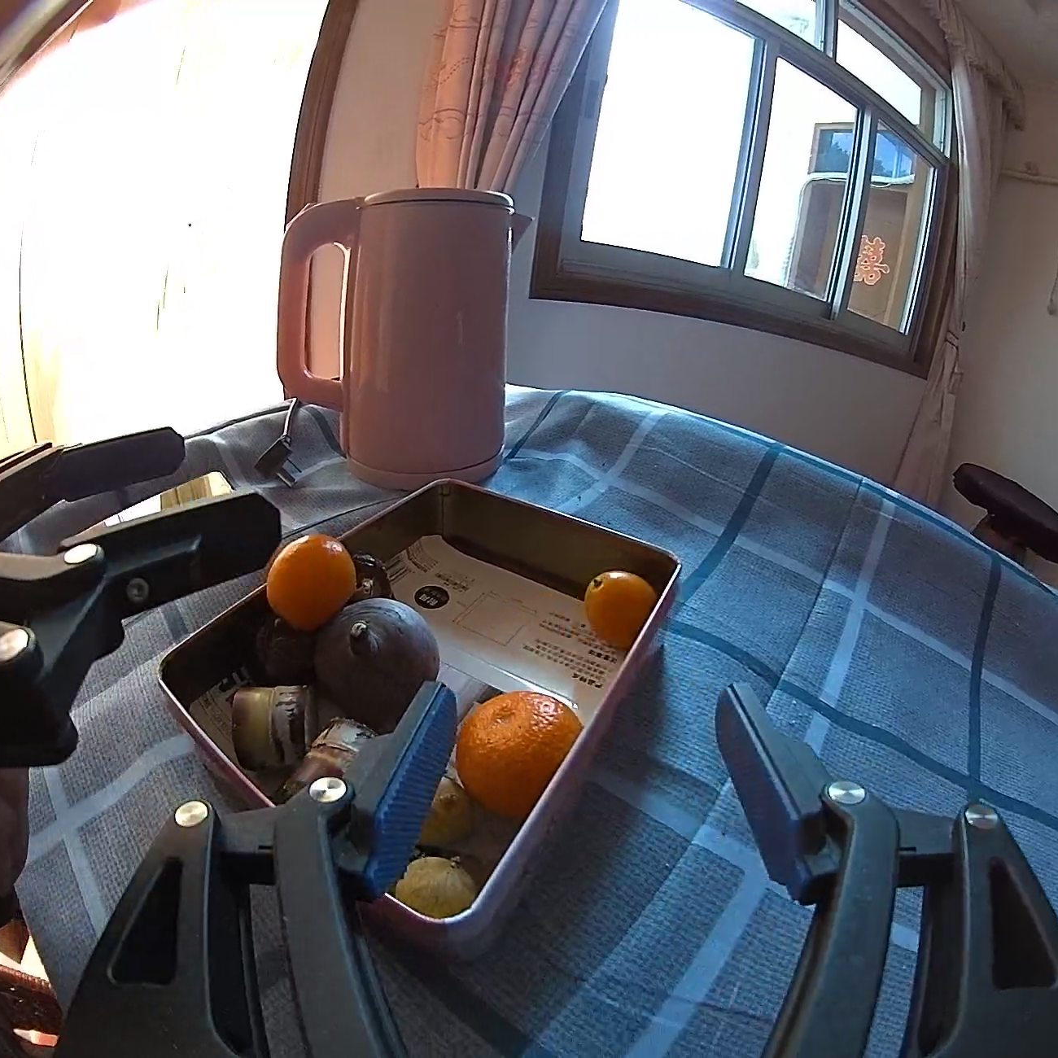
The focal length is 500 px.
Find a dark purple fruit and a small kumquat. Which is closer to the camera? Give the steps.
Dark purple fruit: at (377, 660), depth ≈ 16.9 cm
Small kumquat: at (619, 607), depth ≈ 23.2 cm
Depths: 16.9 < 23.2
Closer: dark purple fruit
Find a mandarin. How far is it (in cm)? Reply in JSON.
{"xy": [518, 749], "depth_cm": 15.2}
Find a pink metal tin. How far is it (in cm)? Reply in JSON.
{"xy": [614, 692], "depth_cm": 17.5}
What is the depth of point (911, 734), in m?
0.217
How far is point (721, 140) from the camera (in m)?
1.009
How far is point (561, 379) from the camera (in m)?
1.165
